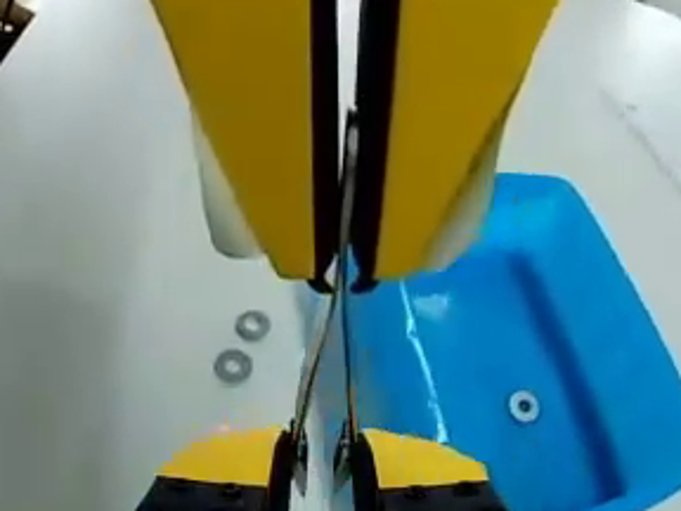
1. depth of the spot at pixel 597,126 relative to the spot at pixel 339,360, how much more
18.7 centimeters.
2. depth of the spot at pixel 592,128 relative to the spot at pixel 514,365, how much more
17.2 centimeters.
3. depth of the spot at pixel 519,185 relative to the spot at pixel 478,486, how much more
15.7 centimeters.
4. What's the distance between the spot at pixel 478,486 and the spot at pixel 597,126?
41.2 centimeters.
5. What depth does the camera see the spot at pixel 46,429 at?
16.7 centimeters.
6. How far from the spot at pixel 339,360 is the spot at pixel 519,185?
12.4 centimeters.
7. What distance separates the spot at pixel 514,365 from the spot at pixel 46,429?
20.8 centimeters.
